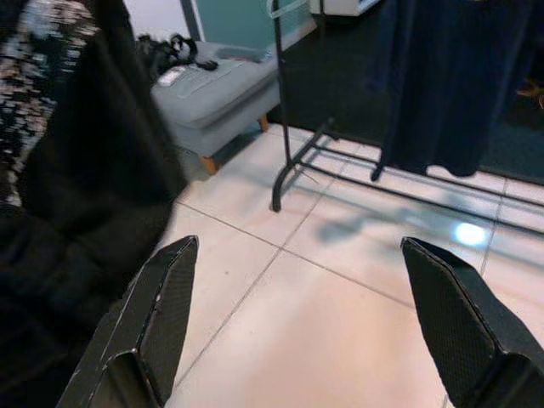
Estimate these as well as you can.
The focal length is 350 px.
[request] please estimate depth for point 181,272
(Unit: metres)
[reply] 0.092
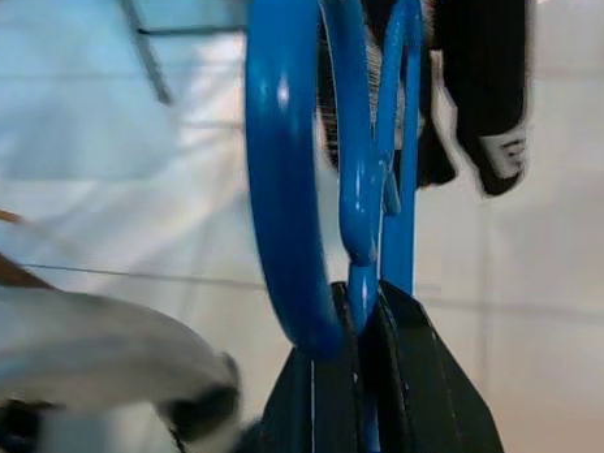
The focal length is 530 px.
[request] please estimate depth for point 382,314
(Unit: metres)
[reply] 0.086
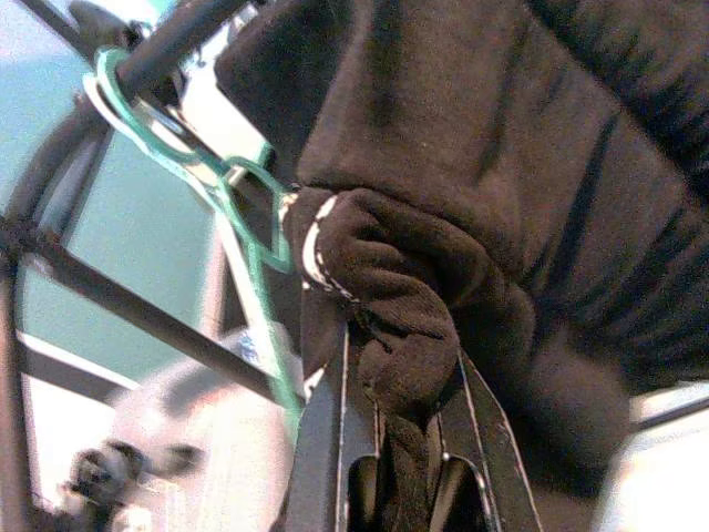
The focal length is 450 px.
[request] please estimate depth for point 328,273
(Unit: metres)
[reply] 0.070
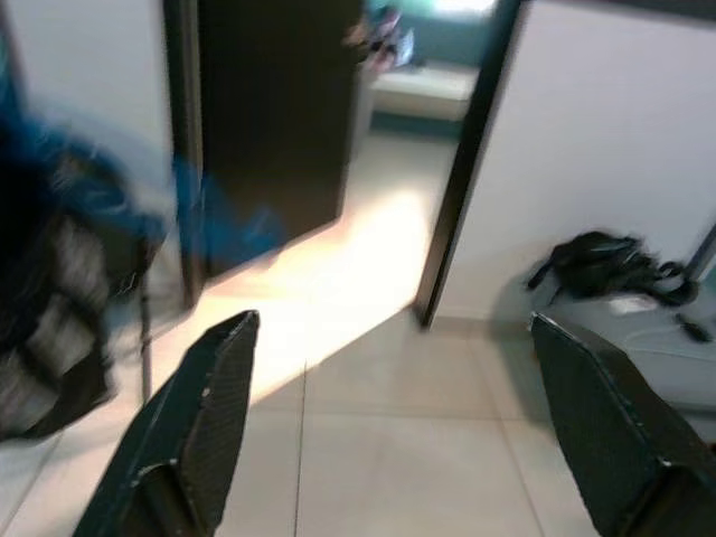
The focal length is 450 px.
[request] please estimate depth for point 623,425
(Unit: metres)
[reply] 0.074
